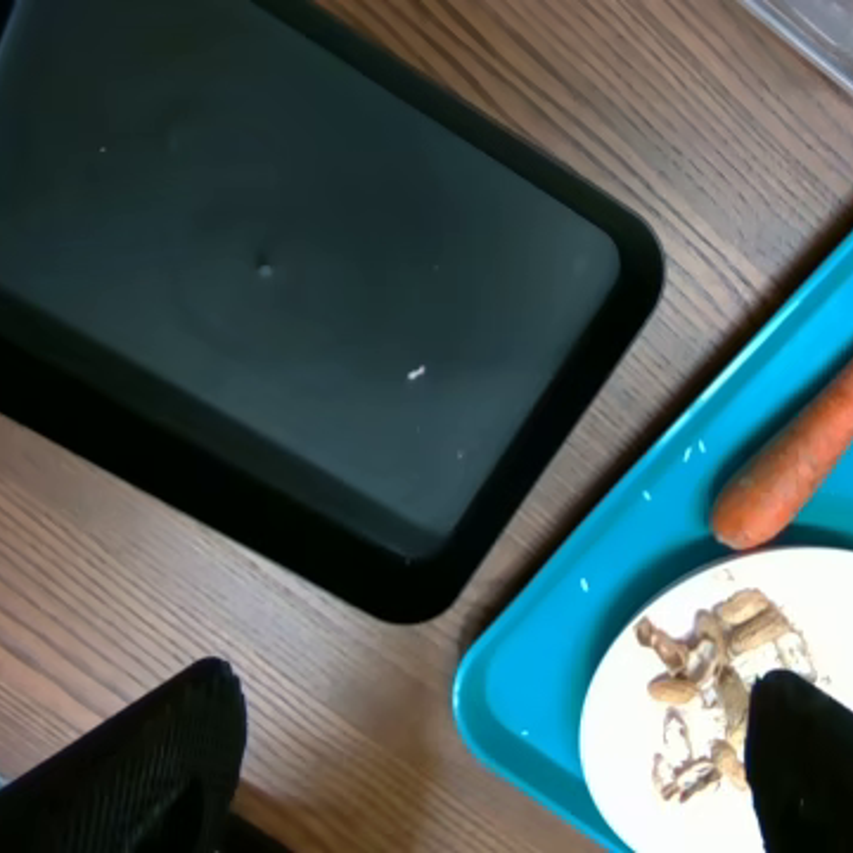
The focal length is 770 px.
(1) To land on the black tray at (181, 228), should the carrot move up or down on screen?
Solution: up
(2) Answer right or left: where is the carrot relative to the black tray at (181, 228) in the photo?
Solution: right
